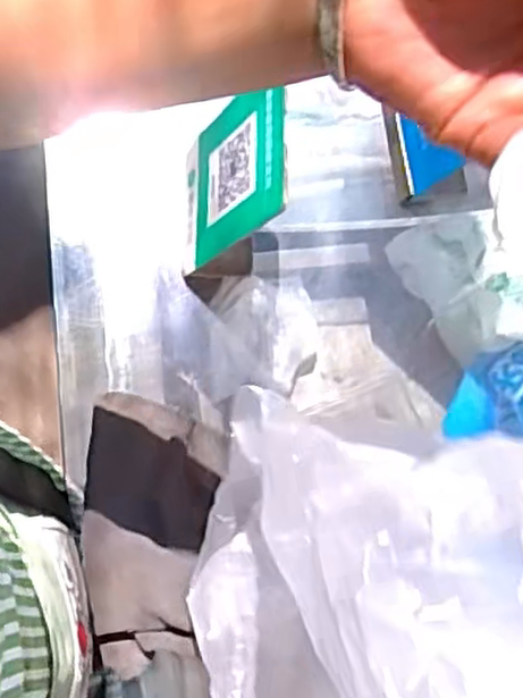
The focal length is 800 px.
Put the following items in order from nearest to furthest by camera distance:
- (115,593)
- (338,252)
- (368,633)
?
(368,633), (115,593), (338,252)

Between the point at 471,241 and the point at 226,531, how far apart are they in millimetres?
348

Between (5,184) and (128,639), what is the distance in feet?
3.04

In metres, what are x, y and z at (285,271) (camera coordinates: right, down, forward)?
(0.020, -0.075, 0.774)

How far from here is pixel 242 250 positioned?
634mm

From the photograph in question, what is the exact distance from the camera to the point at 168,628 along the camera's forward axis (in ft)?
1.81

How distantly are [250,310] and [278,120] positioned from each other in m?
0.26

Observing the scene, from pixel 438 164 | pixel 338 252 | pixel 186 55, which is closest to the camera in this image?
pixel 186 55

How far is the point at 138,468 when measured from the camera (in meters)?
0.59

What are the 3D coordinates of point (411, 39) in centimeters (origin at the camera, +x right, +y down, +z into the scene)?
(4.3, -9.2, 24.0)

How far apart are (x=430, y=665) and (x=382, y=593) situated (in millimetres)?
20

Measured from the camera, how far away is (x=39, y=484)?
0.48 meters

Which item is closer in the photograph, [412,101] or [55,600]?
[412,101]

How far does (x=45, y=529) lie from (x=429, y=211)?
1.401 ft

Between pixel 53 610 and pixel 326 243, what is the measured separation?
0.46 m

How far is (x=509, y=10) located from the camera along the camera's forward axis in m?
0.24

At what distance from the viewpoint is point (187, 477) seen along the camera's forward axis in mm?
600

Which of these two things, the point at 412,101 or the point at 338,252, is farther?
the point at 338,252

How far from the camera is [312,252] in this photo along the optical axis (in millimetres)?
773

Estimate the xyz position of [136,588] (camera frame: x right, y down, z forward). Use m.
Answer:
(-0.087, 0.162, 0.544)

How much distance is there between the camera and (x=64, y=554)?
471 millimetres

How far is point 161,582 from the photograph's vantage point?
555 mm
